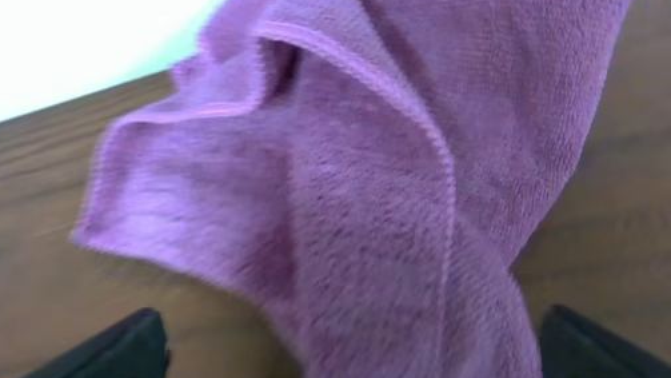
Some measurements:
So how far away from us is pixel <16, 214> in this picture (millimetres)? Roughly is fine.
172

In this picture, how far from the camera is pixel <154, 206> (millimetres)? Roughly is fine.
149

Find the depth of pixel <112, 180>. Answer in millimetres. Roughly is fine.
154

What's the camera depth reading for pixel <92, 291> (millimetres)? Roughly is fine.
153

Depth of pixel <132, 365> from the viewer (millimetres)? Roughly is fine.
83

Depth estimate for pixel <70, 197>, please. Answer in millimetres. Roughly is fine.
172

